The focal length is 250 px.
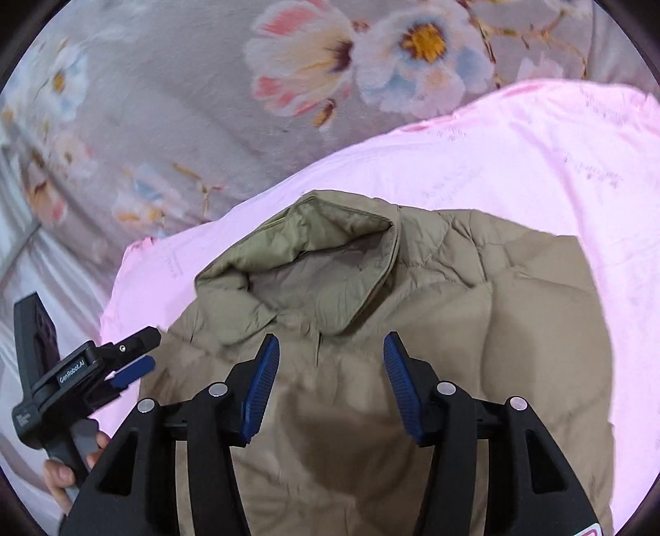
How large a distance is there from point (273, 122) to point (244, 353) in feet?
1.095

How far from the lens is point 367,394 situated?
0.460 ft

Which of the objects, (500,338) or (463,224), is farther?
(463,224)

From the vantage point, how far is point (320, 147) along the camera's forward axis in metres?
0.390

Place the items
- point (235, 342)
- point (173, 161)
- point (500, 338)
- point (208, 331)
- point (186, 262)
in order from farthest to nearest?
point (186, 262) > point (173, 161) > point (208, 331) > point (235, 342) > point (500, 338)

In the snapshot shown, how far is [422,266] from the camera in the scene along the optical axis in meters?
0.176

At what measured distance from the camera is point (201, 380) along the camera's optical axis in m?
0.220

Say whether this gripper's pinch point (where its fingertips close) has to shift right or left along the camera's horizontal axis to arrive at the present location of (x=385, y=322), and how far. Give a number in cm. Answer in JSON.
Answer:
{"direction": "right", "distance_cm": 3.4}

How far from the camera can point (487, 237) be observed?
0.155 metres

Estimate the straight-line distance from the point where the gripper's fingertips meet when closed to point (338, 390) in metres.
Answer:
0.043

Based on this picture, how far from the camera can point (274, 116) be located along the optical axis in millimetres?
330

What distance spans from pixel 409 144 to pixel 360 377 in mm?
309

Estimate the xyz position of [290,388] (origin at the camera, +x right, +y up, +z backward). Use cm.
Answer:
(-3.0, -7.8, -16.6)

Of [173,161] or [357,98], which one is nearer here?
[357,98]

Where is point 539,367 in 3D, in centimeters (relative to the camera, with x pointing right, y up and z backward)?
(10.3, -4.5, -9.1)

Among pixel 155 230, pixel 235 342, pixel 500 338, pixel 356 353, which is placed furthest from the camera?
pixel 155 230

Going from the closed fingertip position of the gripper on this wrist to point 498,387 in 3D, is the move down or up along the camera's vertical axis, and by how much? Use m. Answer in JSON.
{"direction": "down", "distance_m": 0.020}

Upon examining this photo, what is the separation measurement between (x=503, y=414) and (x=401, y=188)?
254mm

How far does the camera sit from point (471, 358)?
11.9 cm

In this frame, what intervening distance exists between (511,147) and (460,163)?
0.078 m

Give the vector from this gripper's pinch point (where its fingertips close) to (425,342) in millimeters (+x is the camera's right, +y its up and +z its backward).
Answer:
(53, -2, -10)

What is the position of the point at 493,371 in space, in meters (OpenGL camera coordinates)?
(0.084, -0.050, -0.107)

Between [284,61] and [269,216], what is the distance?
0.239m

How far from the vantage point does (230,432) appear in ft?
0.202

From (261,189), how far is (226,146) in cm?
11.6

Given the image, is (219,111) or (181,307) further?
(181,307)

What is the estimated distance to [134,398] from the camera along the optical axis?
0.310 metres
